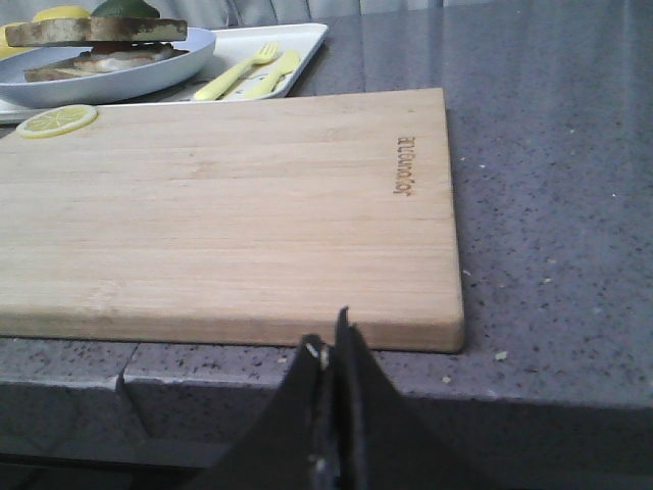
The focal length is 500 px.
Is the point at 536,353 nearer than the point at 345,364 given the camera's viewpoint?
No

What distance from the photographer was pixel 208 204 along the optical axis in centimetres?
26.4

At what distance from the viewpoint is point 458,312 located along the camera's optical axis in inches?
7.07

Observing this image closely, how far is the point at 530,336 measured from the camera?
186 mm

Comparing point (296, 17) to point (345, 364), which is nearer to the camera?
point (345, 364)

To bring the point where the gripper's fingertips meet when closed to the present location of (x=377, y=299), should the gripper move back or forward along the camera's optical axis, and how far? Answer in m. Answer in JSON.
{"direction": "forward", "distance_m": 0.073}

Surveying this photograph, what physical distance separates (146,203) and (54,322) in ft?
0.276

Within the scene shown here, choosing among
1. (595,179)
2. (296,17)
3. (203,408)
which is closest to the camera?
(203,408)

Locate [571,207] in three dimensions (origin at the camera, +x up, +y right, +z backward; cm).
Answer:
(1.3, 12.4, -25.2)

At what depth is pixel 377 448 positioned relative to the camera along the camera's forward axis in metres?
0.070

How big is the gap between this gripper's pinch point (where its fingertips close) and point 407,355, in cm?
7.5

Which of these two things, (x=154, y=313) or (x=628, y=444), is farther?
(x=154, y=313)

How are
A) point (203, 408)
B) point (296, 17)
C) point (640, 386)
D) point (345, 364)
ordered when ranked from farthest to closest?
1. point (296, 17)
2. point (203, 408)
3. point (640, 386)
4. point (345, 364)

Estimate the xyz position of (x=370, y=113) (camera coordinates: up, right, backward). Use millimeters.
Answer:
(82, 33, -344)

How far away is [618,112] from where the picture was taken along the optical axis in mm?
339

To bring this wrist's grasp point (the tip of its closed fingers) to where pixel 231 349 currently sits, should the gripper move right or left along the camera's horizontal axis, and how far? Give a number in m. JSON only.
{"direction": "left", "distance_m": 0.039}

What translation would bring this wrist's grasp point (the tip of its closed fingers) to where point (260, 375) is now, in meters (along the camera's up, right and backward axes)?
(-0.020, -0.026, -0.068)

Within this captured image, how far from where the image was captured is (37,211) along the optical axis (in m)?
0.280

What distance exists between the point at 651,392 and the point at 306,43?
515 mm

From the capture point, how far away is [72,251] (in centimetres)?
24.1

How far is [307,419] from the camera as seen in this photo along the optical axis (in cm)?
7.9

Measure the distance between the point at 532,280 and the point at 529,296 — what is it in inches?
0.40

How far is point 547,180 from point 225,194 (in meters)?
0.176

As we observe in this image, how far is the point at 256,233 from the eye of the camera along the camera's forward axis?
0.773 ft

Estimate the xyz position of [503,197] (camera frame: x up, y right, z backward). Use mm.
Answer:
(19, 96, -267)

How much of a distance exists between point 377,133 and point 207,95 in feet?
0.633

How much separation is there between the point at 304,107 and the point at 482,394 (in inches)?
10.07
